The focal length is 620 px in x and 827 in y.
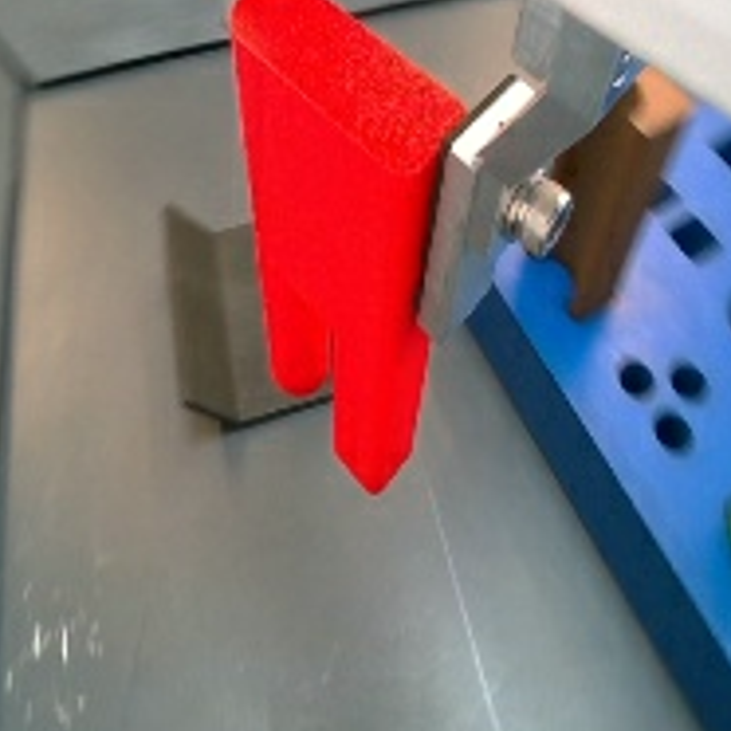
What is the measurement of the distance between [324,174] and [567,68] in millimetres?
49

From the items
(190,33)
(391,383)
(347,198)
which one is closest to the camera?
(347,198)

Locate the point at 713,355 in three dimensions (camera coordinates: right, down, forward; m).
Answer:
(0.184, -0.004, 0.340)

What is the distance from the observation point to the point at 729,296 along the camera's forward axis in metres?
0.357

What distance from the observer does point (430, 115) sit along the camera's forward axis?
0.374 feet

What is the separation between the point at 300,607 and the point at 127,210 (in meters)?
0.260

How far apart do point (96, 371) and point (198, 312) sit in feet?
0.250

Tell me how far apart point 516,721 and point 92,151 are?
422 mm

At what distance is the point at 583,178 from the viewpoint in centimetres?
32.2

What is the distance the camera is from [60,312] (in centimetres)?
40.6

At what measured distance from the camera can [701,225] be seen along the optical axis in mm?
382

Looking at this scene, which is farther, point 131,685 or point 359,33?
point 131,685

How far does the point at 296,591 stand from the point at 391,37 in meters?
0.373

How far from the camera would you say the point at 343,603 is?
1.087ft

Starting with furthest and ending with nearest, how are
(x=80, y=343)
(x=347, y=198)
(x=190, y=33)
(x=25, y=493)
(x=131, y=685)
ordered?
(x=190, y=33) → (x=80, y=343) → (x=25, y=493) → (x=131, y=685) → (x=347, y=198)

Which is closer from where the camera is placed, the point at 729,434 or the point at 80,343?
the point at 729,434

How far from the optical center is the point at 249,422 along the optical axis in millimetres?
370

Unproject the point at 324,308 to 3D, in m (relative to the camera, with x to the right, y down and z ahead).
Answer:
(-0.010, -0.011, 0.152)

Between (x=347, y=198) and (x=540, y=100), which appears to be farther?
(x=347, y=198)

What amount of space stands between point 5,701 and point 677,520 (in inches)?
13.30

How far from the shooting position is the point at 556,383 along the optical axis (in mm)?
333

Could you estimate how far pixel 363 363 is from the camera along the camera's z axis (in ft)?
0.494

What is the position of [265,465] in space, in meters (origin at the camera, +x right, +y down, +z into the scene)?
(-0.059, 0.044, 0.363)
